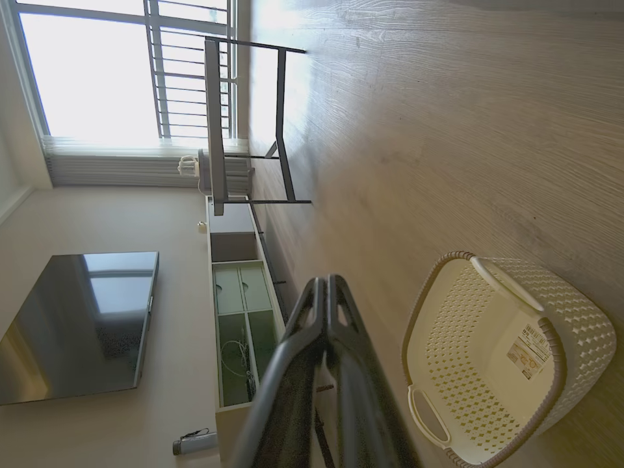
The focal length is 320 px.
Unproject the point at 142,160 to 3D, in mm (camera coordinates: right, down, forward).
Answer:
(-1737, -753, 3370)

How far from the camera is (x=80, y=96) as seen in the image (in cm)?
317.6

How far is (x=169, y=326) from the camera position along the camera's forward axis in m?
2.049

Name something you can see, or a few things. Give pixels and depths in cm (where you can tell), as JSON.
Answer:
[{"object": "dark metal-legged table", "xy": [215, 130]}, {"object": "basket", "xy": [493, 363], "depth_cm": 54.7}, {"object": "TV", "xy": [71, 325], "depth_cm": 183.9}, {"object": "low cabinet", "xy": [240, 319], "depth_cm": 168.4}]

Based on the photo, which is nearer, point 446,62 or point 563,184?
point 563,184

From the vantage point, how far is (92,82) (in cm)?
314.0

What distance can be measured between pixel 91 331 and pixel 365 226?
1.692 meters

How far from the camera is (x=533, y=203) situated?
484 millimetres

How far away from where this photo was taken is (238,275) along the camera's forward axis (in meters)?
1.921

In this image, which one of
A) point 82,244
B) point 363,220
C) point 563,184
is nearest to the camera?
point 563,184

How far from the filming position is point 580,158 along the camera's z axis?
0.414 metres

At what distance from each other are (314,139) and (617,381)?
135.6cm

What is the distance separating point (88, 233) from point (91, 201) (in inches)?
21.79

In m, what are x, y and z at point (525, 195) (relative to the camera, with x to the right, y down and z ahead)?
(0.339, -0.060, 0.496)

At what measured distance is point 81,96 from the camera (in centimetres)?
317.5

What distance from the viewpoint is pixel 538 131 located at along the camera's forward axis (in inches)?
18.54

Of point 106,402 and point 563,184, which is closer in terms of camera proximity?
point 563,184

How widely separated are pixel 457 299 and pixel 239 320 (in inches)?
54.39
